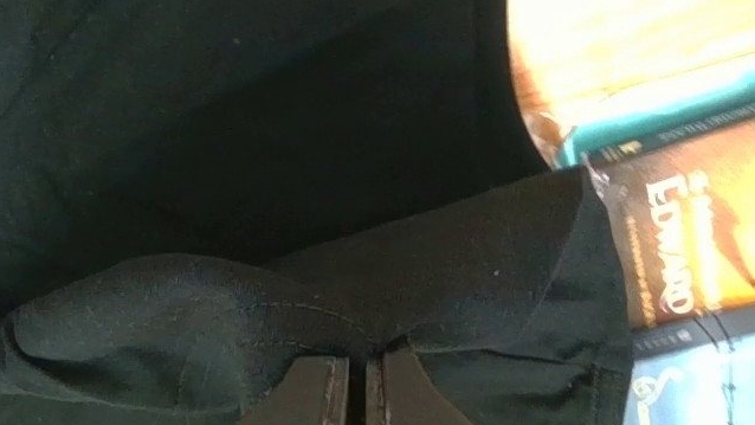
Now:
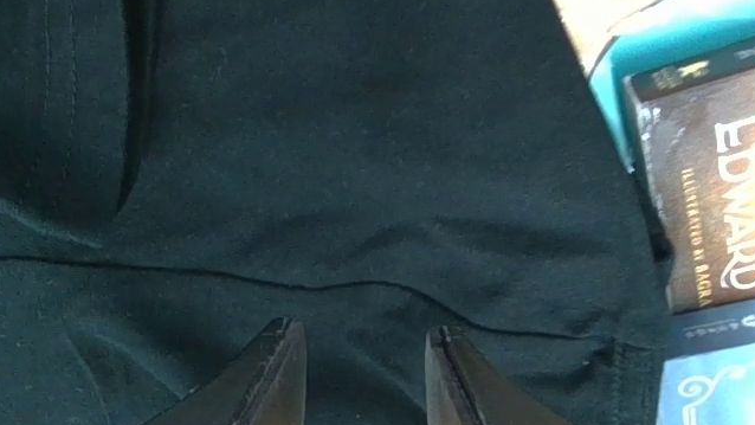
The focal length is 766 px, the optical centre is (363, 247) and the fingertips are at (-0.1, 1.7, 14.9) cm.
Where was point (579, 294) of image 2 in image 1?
[568, 328]
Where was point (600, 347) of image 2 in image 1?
[582, 372]
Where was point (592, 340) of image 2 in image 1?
[576, 365]
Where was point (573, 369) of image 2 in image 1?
[560, 390]
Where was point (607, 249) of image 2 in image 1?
[593, 296]
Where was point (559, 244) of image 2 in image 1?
[556, 291]
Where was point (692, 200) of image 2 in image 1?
[635, 241]
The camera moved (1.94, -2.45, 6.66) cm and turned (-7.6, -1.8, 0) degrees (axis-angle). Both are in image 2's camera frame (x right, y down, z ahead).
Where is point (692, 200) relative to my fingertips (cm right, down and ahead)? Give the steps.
Match in image 1: (635, 241)
Lens distortion: small
With the camera's turn undone = (635, 241) rotated by (7.6, 1.8, 0) degrees = (665, 138)
Parallax in y = 138 - 200 = -62 px
Pixels from centre = 138 - 247 = -109 px
Depth = (focal length · move down - pixels from centre · move ahead) / parallax = (766 · (-2.45) - (-109) · 6.66) / (-62) = (-1876.7 - (-725.94)) / (-62) = -1150.76 / (-62) = 18.6 cm
Right of the camera = (x - centre x) · depth / focal length = (692 - 363) · 18.6 / 766 = 8.0 cm
Down from the camera = (y - centre y) · depth / focal length = (200 - 247) · 18.6 / 766 = -1.1 cm
From the fingertips = (right, down, depth) - fingertips = (8.0, -1.1, 18.6) - (-0.1, 1.7, 14.9) = (8.1, -2.8, 3.7) cm
If I closed now, would that point be between the fingertips? no
